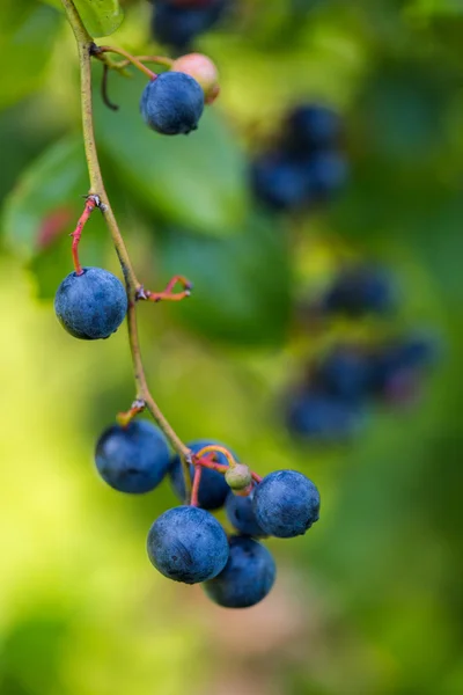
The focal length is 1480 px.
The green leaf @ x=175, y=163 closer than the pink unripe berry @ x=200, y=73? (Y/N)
N.
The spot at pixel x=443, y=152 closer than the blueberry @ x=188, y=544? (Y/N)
N.
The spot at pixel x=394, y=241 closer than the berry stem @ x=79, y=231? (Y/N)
N.
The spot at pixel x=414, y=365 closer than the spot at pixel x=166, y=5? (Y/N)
N.
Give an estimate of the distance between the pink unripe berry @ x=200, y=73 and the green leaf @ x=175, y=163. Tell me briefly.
Just about 2.7 inches.
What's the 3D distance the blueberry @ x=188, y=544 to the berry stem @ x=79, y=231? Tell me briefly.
Around 1.8 inches, point to point.
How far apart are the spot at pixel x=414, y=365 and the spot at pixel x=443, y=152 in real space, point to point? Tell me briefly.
roughly 2.2 inches
